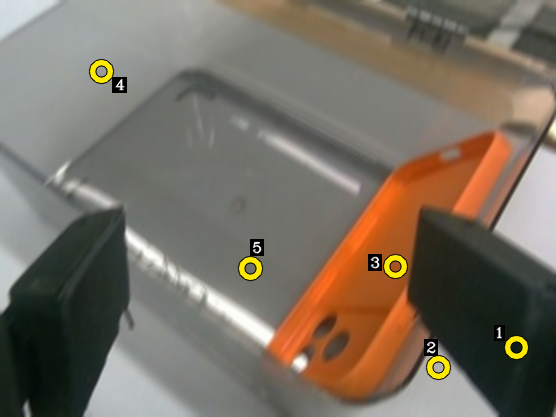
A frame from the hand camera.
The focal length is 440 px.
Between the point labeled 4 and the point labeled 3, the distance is 0.209 m.
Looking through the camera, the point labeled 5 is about 0.251 m away.
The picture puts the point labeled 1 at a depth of 0.073 m.
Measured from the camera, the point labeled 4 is 0.267 m away.
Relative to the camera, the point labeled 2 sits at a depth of 0.231 m.
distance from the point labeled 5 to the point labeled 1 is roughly 0.186 m
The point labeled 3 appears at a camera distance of 0.218 m.
